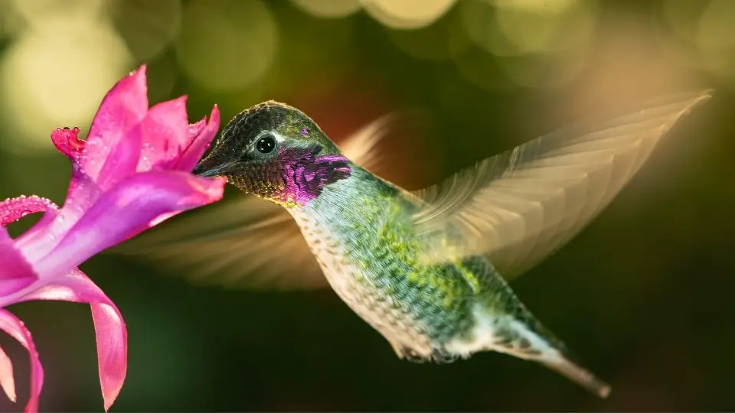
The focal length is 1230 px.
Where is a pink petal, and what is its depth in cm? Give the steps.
Pixel: (129, 215)
Opposite edges: (34, 264), (220, 178)
Size in the image = sqrt((220 - 34)^2 + (264 - 178)^2) = 205 px
Actual size ≈ 3.4 cm
Distance from the camera = focal length * actual size / size in the image = 1230 * 3.4 / 205 = 20.4 cm
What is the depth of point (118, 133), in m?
0.203
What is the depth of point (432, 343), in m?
0.281
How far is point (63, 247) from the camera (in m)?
0.213
